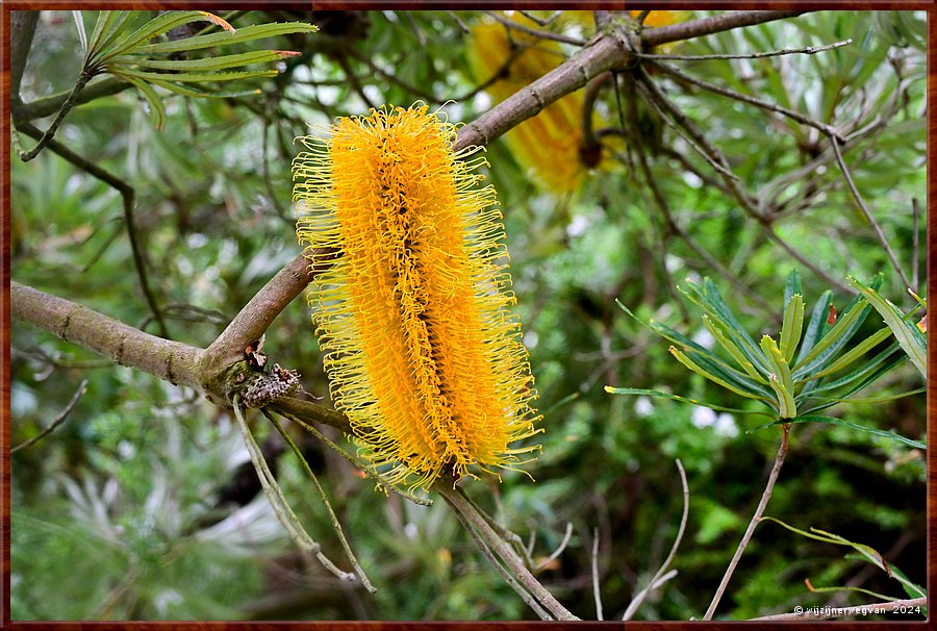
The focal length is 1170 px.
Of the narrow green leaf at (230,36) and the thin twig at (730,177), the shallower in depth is the narrow green leaf.
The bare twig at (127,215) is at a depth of 0.590 m.
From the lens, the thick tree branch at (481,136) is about 0.456 m away.
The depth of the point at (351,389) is 0.446 m.
